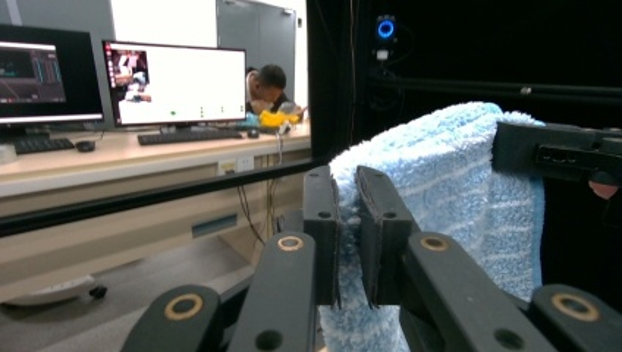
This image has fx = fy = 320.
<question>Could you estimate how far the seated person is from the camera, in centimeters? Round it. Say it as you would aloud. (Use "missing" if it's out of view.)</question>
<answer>one hundred eighty-two centimetres</answer>
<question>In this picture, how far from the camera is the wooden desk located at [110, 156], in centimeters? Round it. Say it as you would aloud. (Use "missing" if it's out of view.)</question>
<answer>one hundred thirteen centimetres</answer>
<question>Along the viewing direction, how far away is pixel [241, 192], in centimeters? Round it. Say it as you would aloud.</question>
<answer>one hundred forty-six centimetres</answer>
